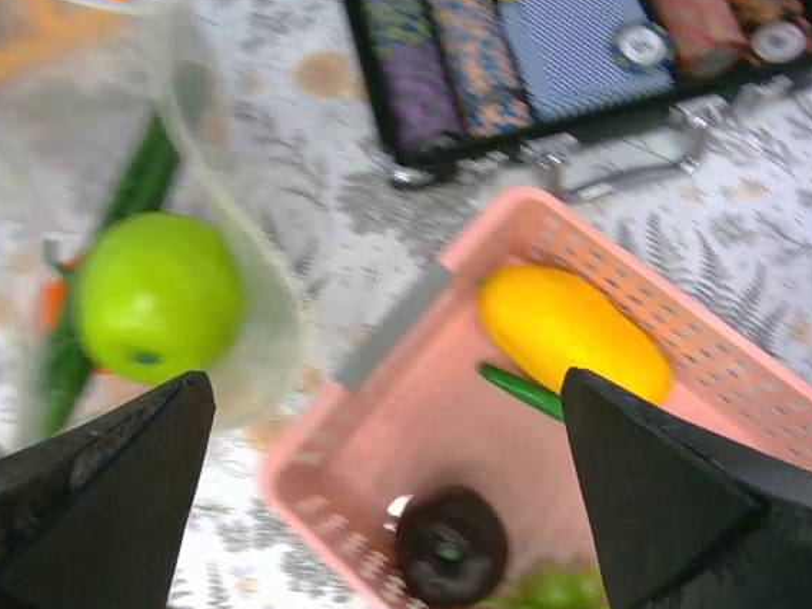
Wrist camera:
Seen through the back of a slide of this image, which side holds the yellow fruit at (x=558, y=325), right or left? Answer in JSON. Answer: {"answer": "left"}
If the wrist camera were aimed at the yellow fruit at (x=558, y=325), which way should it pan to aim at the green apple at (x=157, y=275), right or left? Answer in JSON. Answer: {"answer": "left"}
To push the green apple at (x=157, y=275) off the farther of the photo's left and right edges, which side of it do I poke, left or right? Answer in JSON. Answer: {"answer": "left"}
